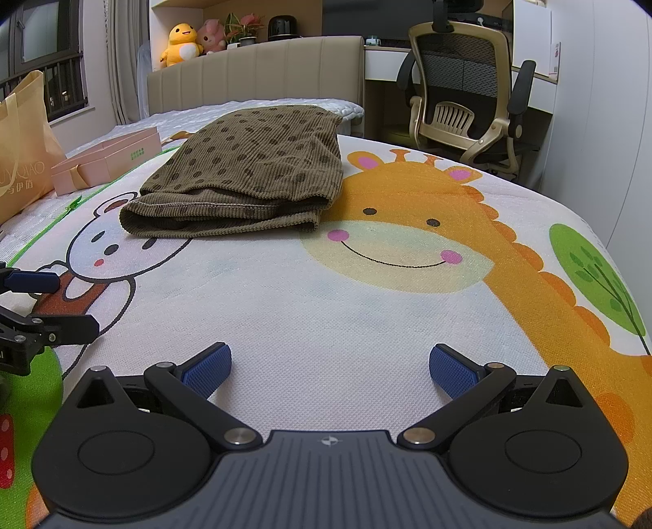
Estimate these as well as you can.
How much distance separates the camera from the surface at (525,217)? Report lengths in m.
It's about 0.281 meters away.

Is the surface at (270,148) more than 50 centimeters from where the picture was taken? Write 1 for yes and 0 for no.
0

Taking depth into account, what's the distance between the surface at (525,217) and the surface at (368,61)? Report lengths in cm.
About 125.2 centimeters.

